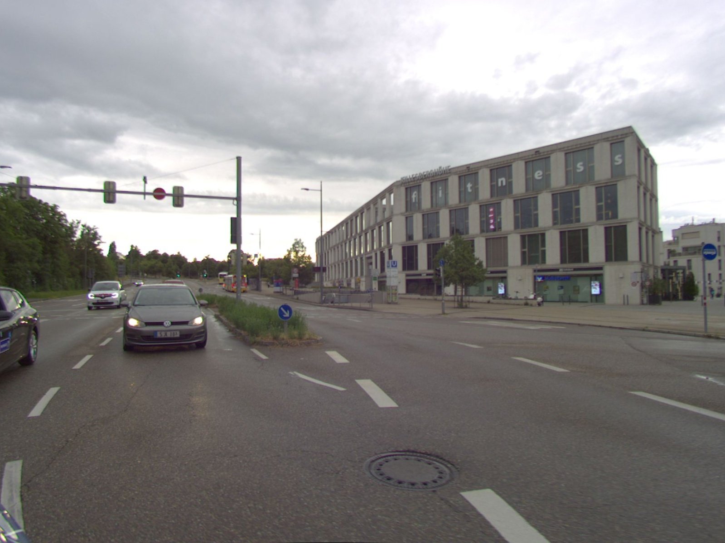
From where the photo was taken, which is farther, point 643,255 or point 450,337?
point 643,255

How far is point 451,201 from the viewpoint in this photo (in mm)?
57327

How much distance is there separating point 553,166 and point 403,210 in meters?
20.1

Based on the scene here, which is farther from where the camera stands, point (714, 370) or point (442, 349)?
point (442, 349)

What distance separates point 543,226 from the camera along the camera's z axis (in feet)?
162

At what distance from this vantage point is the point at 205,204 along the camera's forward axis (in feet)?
73.0

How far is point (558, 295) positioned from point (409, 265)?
72.3ft

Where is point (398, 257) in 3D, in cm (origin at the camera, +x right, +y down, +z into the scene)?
(491, -194, 6313)

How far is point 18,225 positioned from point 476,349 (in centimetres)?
6234

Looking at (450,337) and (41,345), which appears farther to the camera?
(450,337)

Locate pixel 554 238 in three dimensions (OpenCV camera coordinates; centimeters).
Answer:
(1998, -337, 4868)

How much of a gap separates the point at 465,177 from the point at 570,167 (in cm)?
1207

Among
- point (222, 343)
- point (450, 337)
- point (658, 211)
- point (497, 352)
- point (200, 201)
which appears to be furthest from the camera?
point (658, 211)

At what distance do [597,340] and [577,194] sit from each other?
36669mm

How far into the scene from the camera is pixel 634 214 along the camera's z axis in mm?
43689

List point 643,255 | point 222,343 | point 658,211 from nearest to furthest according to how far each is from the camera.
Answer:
point 222,343
point 643,255
point 658,211

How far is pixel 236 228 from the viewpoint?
74.5ft

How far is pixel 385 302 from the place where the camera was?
1628 inches

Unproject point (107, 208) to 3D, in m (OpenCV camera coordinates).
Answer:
(-12.15, -2.91, 20.83)

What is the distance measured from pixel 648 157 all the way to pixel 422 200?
2502 cm

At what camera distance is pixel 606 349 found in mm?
12038

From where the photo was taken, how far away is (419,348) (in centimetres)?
1157

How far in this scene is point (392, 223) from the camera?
210 ft
